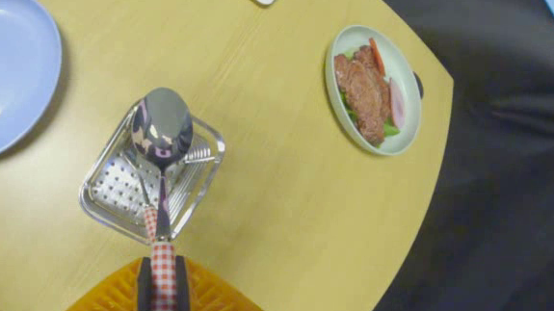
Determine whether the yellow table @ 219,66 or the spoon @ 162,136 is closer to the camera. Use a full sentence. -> Of the spoon @ 162,136 and the yellow table @ 219,66, the one nearer the lens is the spoon.
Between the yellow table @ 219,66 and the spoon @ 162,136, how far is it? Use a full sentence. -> The distance separating the spoon @ 162,136 and the yellow table @ 219,66 is roughly 19.5 cm.
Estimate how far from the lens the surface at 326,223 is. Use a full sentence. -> From the viewpoint of this photo, the surface at 326,223 is 39.4 cm away.
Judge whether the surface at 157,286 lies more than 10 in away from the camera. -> No.
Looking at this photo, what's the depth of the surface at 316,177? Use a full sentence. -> The surface at 316,177 appears at a camera distance of 39.0 cm.
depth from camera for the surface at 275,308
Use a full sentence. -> Relative to the camera, the surface at 275,308 sits at a depth of 35.8 cm.
